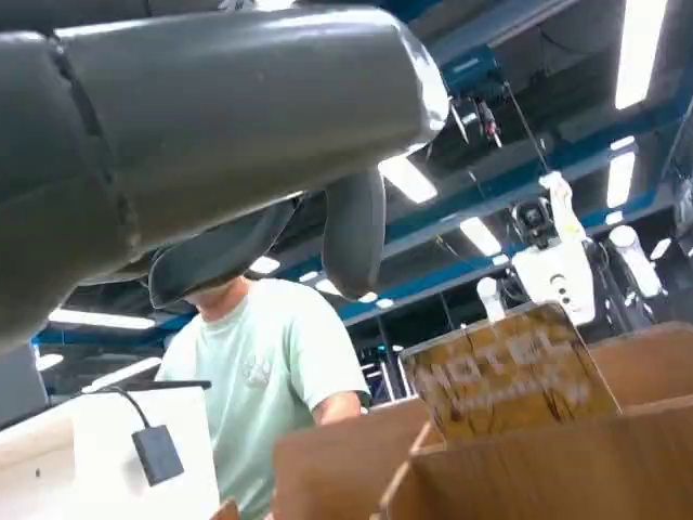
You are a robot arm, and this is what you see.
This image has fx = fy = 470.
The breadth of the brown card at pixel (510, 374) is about 3.8 cm.
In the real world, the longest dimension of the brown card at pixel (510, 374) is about 5.6 cm.
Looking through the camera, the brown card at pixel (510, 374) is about 15.5 cm away.
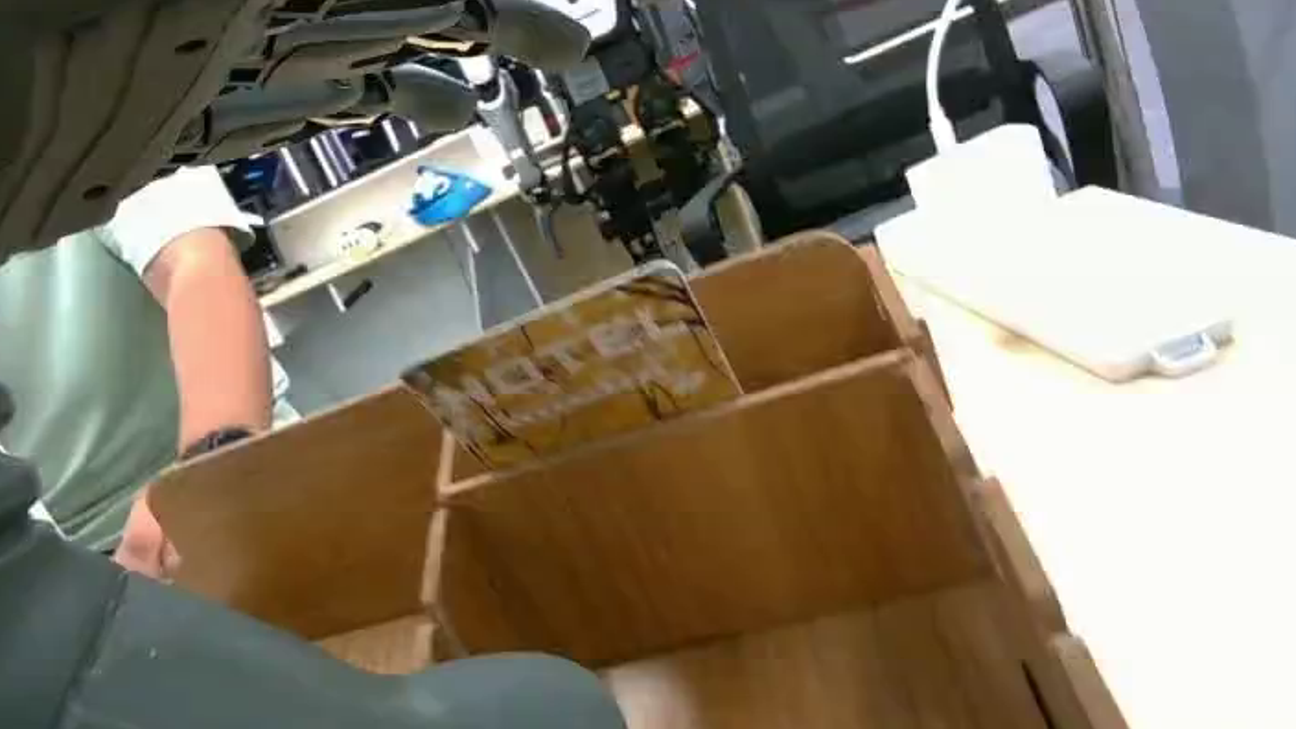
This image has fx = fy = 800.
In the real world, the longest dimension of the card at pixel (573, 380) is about 5.2 cm.
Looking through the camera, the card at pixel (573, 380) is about 14.2 cm away.
